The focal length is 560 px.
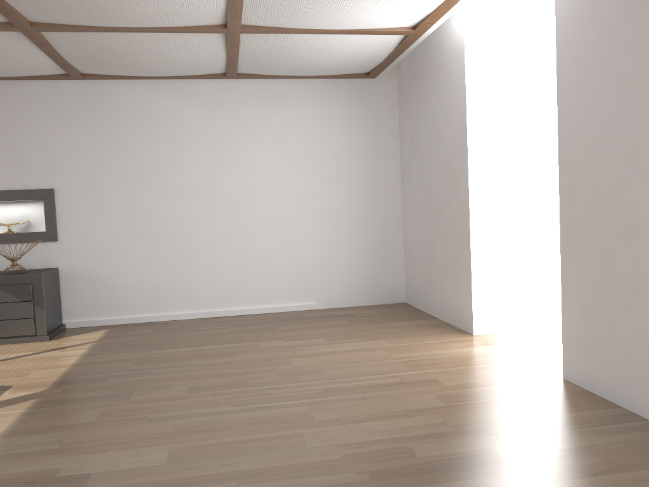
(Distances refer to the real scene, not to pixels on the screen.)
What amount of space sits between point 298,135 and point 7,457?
408 cm

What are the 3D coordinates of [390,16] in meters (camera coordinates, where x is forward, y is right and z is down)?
(3.85, 0.45, -1.56)

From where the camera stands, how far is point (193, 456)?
2.43m

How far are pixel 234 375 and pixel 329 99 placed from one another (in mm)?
3304

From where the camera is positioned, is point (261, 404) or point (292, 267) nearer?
point (261, 404)

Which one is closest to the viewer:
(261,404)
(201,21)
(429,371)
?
(261,404)

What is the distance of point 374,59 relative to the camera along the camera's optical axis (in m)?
5.00

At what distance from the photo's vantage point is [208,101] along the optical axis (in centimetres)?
566

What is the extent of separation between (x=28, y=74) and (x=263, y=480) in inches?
174

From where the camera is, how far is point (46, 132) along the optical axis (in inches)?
213

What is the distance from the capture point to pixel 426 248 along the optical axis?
539cm

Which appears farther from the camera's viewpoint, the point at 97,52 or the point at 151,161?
the point at 151,161

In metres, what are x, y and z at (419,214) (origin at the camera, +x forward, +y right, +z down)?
(5.53, 0.94, -0.29)

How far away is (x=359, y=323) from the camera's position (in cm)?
511

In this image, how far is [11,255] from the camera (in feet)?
16.5

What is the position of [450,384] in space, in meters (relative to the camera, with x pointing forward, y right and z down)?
(3.25, 0.73, 0.82)

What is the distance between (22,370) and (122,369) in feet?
2.49

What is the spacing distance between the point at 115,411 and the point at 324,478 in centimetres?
143

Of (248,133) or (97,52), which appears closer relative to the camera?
(97,52)

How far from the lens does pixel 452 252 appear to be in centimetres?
478

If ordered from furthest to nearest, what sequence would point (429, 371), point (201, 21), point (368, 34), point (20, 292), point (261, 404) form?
1. point (20, 292)
2. point (368, 34)
3. point (201, 21)
4. point (429, 371)
5. point (261, 404)

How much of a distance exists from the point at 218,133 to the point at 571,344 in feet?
12.8

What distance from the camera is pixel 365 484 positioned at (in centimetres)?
212
